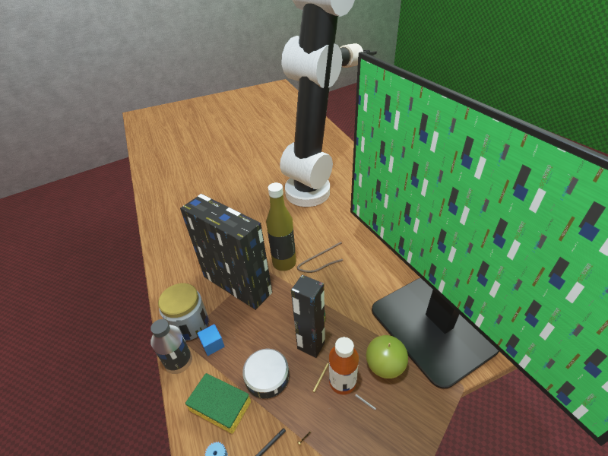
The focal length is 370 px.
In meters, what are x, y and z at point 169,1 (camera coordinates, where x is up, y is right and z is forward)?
(1.480, -0.875, 2.421)

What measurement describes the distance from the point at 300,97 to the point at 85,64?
2.099m

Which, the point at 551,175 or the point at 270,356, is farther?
the point at 270,356

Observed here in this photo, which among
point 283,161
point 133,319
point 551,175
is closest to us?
point 551,175

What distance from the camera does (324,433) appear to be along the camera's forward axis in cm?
63.2

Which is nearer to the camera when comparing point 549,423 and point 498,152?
point 498,152

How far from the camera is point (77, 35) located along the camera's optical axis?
225.1 centimetres

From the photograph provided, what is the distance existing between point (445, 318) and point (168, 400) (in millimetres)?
549

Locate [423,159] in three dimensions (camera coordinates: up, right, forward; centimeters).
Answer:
(11.1, 19.4, 60.1)

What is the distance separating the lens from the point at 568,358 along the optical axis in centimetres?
49.8

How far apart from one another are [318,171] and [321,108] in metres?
0.167

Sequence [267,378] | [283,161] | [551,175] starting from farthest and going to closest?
[283,161]
[267,378]
[551,175]

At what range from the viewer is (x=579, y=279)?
44.3 cm

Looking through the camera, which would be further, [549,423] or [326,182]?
[549,423]

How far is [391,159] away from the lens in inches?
26.59

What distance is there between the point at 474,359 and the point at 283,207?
482 mm

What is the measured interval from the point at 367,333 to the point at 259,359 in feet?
0.749

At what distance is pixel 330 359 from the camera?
2.078 feet

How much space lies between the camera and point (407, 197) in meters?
0.674

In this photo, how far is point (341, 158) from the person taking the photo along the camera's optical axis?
1269mm

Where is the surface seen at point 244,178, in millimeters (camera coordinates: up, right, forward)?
(159, -194, 1205)

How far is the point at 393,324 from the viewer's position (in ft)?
2.527

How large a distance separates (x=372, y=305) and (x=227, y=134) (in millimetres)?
933
